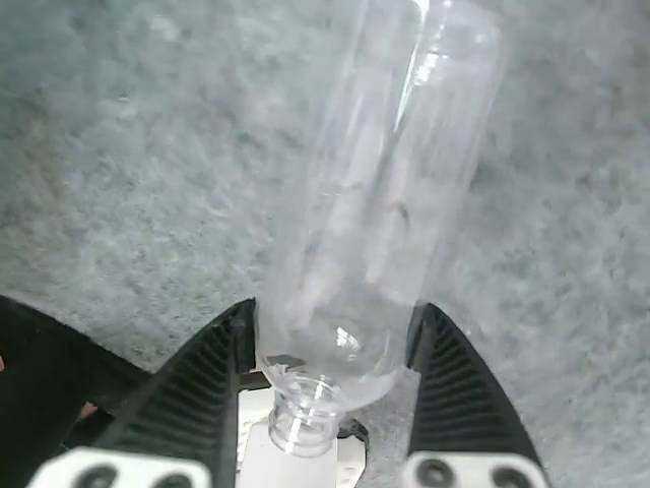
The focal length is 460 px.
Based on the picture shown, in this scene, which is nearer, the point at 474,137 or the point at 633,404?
the point at 474,137

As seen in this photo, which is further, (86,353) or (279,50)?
(86,353)

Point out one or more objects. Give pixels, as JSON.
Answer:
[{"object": "clear bottle", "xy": [386, 203]}]

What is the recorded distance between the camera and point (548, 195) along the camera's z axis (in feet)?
0.553

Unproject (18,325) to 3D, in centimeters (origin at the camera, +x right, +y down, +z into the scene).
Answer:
(-14.2, 3.6, 20.6)

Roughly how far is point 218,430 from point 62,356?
0.163 m

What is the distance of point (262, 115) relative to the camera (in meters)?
0.154

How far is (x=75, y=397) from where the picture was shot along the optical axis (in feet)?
0.712

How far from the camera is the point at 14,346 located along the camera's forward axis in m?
0.207

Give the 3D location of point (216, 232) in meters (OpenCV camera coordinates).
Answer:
(-0.046, -0.005, 0.180)

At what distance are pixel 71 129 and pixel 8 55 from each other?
2.8 centimetres

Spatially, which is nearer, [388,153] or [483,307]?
[388,153]

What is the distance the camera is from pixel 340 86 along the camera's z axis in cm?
13.9

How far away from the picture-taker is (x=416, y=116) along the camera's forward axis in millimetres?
139

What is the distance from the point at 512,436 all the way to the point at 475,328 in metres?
0.122

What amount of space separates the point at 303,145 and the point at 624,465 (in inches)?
10.28

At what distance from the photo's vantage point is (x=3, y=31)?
140 millimetres

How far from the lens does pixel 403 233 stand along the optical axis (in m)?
0.156
